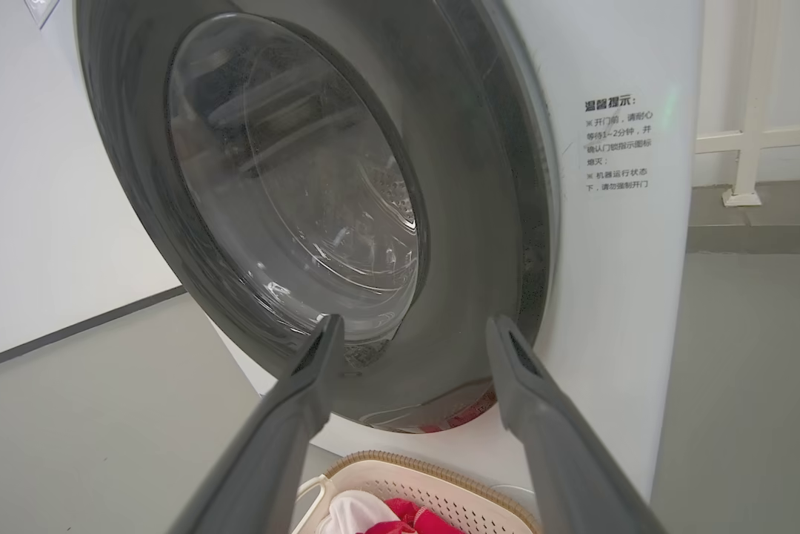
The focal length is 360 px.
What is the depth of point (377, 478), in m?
0.52
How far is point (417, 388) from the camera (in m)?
0.34
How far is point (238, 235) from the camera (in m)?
0.46
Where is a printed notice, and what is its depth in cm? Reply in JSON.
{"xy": [619, 119], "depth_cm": 18.1}
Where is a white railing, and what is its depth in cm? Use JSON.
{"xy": [747, 139], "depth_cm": 85.3}
